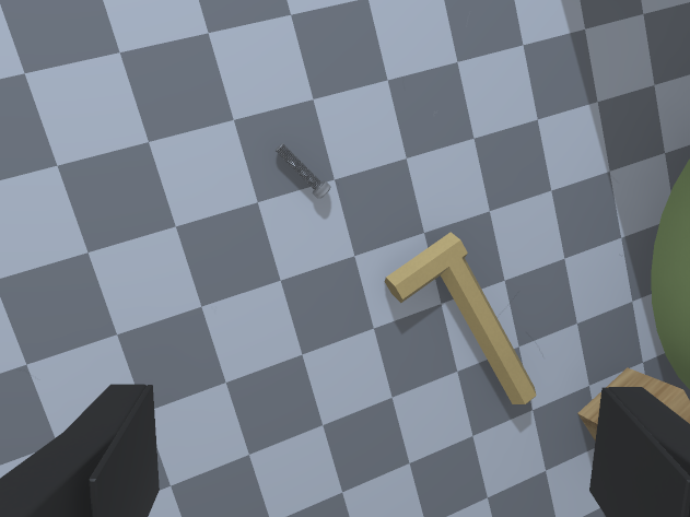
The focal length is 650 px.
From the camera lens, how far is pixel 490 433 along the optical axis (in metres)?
0.198

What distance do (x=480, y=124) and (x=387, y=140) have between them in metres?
0.028

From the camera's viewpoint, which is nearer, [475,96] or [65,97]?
[65,97]

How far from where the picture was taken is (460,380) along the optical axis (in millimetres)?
192

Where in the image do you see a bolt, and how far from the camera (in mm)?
[304,172], 166 mm

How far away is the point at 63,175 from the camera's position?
0.152 meters

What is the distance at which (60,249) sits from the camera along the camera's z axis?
15.4cm

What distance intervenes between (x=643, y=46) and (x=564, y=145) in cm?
4.0

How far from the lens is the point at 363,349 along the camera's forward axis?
0.181 metres

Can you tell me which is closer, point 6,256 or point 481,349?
point 6,256

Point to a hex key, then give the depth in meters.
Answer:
(469, 305), 0.182 meters

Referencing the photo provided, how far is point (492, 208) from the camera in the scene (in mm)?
188

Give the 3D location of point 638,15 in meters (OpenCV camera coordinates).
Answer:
(0.088, -0.073, 0.196)

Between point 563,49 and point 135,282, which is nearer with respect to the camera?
point 135,282

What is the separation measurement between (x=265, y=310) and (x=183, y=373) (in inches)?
1.02

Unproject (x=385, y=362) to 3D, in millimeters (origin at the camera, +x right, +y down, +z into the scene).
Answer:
(11, 29, 184)

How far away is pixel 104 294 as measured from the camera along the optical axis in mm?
158

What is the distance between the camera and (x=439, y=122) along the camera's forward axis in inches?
7.08

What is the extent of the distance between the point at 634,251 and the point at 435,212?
71mm
